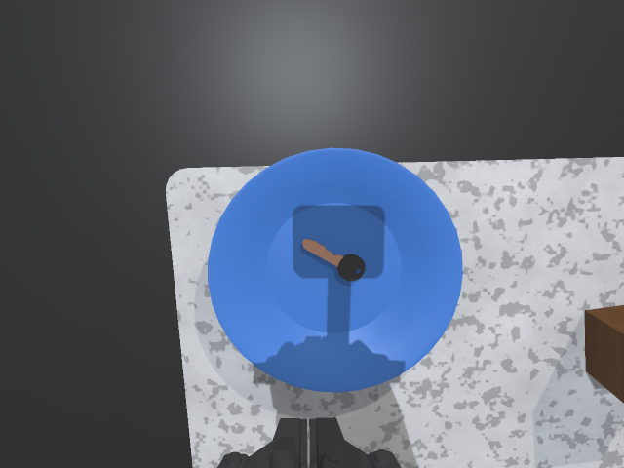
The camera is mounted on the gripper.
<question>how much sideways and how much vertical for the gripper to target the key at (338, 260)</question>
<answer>Right 0.9 inches; up 0.6 inches</answer>
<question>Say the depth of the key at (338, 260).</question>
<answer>About 11.6 inches</answer>
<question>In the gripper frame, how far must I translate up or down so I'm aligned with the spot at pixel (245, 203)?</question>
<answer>Up 2.3 inches</answer>
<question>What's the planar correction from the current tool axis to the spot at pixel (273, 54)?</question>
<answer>Left 0.8 inches; up 6.1 inches</answer>
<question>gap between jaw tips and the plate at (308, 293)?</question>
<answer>About 6.1 inches</answer>
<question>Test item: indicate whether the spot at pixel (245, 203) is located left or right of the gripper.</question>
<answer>Left</answer>
